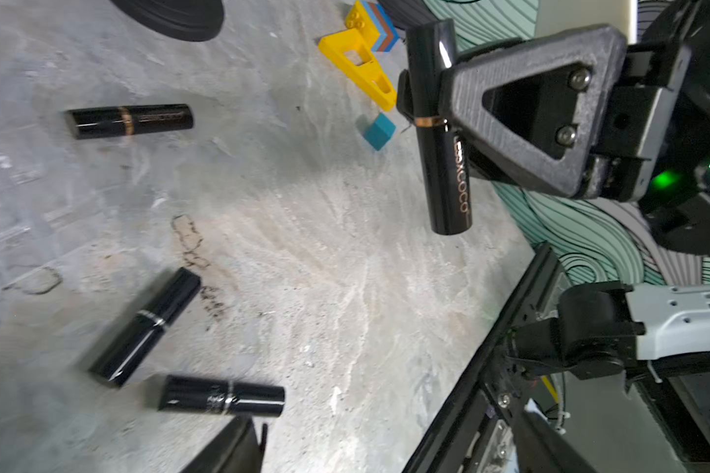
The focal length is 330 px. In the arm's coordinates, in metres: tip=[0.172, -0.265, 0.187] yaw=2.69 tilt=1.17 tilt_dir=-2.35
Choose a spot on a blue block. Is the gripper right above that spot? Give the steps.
Blue block: at (381, 130)
Where the gripper would land: (222, 458)
Gap right in the image ≈ 0.100 m
Gap up in the image ≈ 0.345 m
Image right, in the arm's axes = (cos(yaw), sin(yaw)) = (cos(2.69), sin(2.69)) = (-0.900, 0.436)
Image up, in the arm's axes = (-sin(yaw), cos(yaw)) = (-0.436, -0.900)
Move = gap right × image right + gap up × image up = 0.100 × (-0.900, 0.436) + 0.345 × (-0.436, -0.900) = (-0.240, -0.267) m
Goal = tip + move = (0.172, -0.265) + (-0.240, -0.267) = (-0.068, -0.532) m
Length of the move = √((-0.240)² + (-0.267)²) = 0.359 m
Lined up (within 0.02 m)? 0.359 ≥ 0.02, so no
